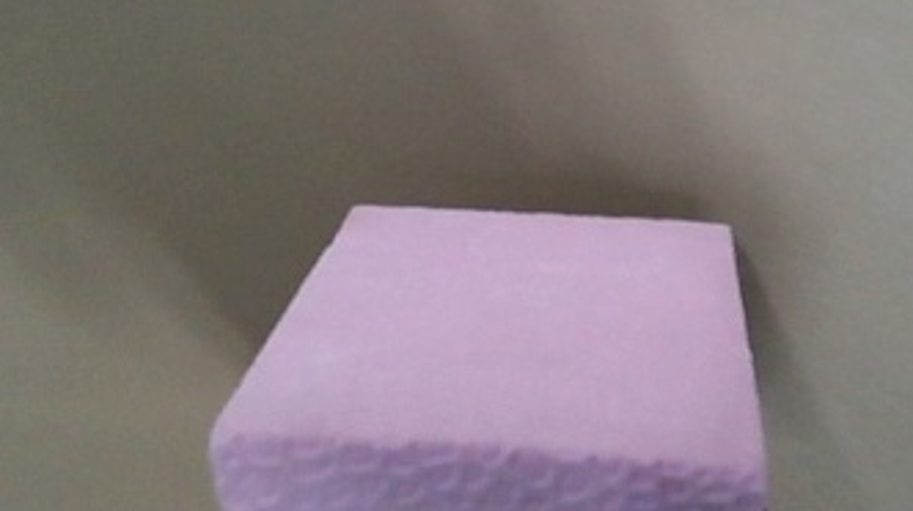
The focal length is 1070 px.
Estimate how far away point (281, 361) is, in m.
0.121
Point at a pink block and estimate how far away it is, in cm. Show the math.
Pixel: (493, 440)
Edge pixels: (221, 494), (763, 494)
Apparent span = 763 − 221 = 542 px
Physical span ≈ 5.8 cm
Depth = focal length × physical span / apparent span = 1070 × 5.8 / 542 = 11.5 cm
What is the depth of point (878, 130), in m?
0.165
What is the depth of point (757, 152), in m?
0.170
